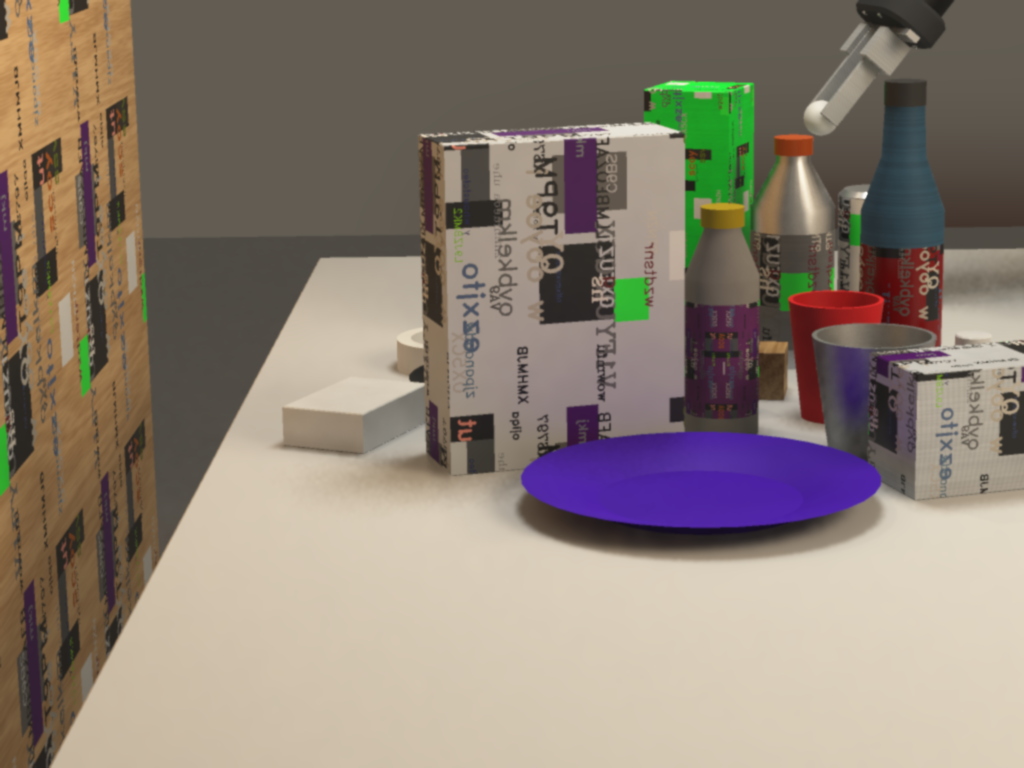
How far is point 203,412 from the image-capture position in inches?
168.49

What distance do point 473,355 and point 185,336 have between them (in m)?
3.514

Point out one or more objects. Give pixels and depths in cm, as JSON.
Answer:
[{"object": "plate", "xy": [701, 481], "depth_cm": 147.7}]

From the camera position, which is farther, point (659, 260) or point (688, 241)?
point (688, 241)

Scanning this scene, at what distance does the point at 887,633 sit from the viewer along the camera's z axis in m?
1.202

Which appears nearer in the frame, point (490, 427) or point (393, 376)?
point (490, 427)

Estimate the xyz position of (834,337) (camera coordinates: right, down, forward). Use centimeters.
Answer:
(21.7, -3.1, 156.6)

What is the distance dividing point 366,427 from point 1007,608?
1.641 feet

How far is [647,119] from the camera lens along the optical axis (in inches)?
72.16

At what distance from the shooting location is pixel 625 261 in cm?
151.6

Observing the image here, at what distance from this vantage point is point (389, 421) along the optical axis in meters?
1.602

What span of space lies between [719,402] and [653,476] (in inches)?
4.68

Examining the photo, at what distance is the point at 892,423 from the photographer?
1461 mm

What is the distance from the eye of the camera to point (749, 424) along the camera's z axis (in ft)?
5.242

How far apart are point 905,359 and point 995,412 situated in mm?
65

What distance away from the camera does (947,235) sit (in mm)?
6050

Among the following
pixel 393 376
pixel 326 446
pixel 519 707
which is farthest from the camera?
pixel 393 376

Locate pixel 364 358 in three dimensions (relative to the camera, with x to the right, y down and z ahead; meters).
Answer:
(-0.118, -0.020, 1.865)
